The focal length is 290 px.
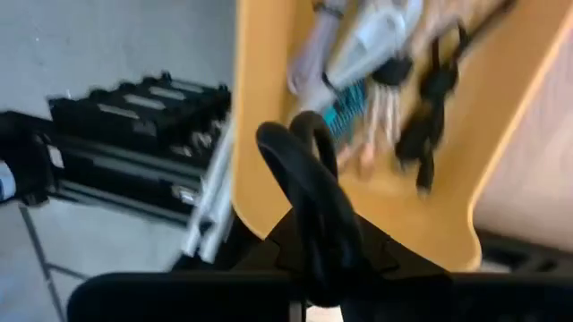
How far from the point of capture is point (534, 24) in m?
0.163

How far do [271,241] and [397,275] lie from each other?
3.0cm

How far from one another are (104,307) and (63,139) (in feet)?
0.911

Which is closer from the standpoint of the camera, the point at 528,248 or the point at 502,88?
the point at 502,88

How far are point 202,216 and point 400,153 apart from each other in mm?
142

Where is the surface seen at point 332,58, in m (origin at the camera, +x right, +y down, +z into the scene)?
(0.029, -0.067, 0.184)

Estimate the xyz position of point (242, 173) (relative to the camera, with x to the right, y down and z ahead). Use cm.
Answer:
(-2.7, 0.6, 17.0)

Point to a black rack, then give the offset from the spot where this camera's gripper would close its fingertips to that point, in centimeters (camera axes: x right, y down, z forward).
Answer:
(134,134), offset (-13.1, -4.1, 11.7)

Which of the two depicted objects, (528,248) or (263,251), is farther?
(528,248)

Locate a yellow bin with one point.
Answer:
[268, 116]

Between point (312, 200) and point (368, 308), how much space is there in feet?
0.086

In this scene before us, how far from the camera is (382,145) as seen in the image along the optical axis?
8.16 inches

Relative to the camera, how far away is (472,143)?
191mm

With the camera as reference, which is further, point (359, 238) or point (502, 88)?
point (502, 88)

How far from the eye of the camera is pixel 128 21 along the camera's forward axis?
76.1 cm

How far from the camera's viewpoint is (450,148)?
7.98 inches

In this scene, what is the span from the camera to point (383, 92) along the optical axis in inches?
7.50

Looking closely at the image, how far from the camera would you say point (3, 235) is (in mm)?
1533

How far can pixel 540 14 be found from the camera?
0.522 feet
